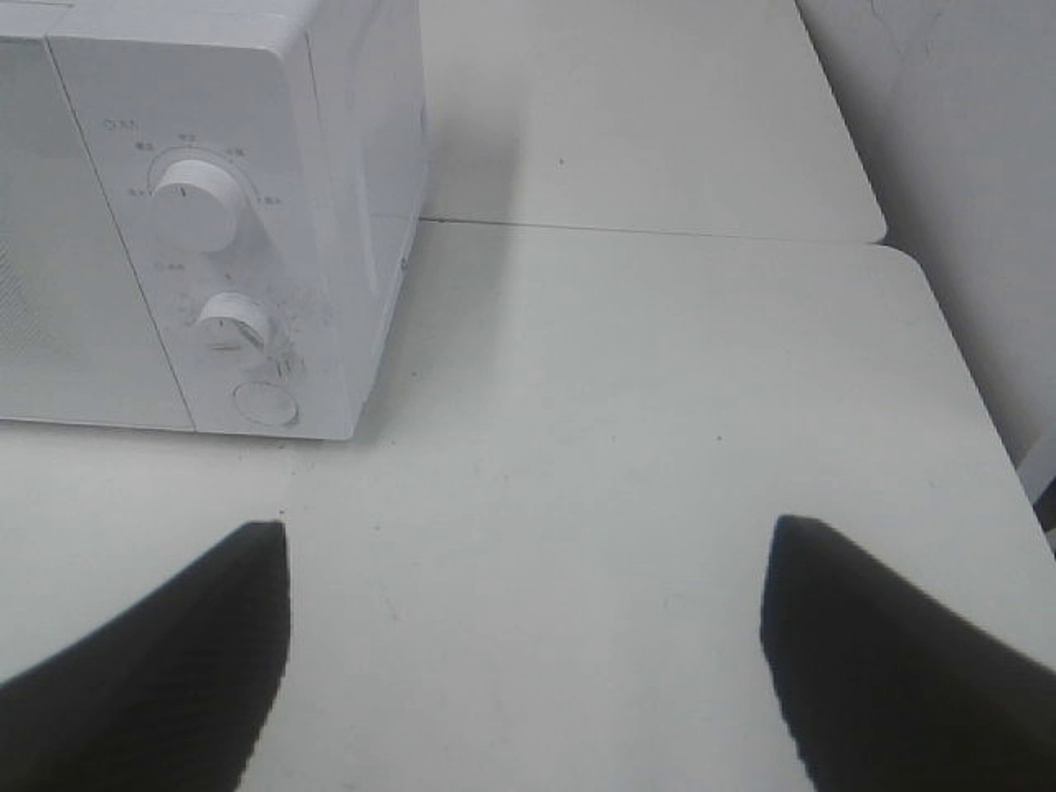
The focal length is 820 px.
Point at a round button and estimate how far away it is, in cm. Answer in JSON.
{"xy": [195, 198], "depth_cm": 34.8}
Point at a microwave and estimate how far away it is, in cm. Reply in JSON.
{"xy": [215, 157], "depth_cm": 35.2}
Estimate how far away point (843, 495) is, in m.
0.49
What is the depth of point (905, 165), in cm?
72.9
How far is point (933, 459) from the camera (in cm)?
51.1
